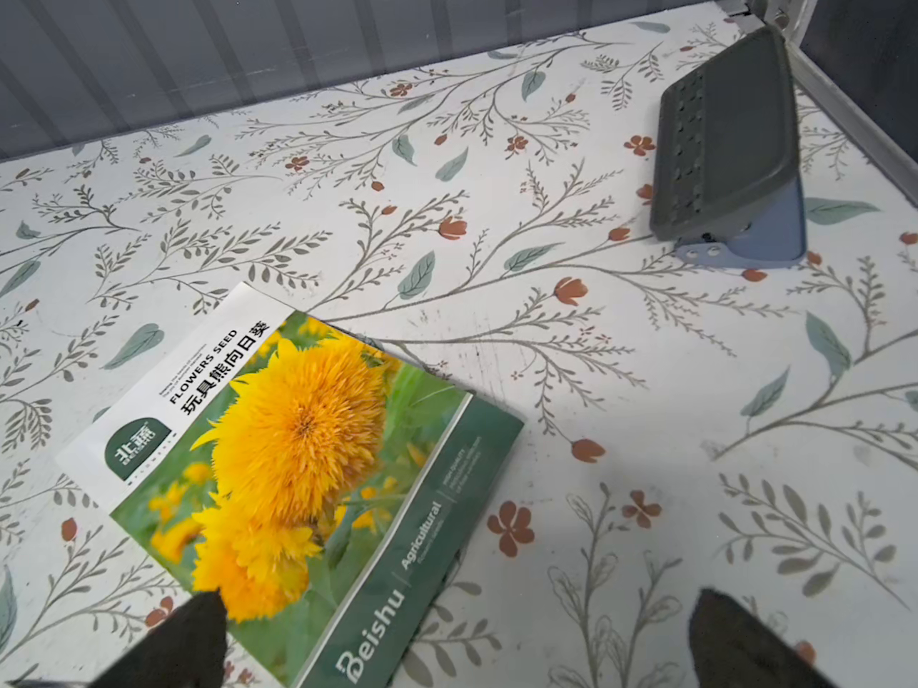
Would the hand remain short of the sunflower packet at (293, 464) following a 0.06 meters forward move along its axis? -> yes
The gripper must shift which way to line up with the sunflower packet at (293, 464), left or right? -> left
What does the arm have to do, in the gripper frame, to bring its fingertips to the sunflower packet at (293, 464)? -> left 0.072 meters, down 0.041 meters, forward 0.095 meters
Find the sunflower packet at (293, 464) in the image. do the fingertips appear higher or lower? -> lower
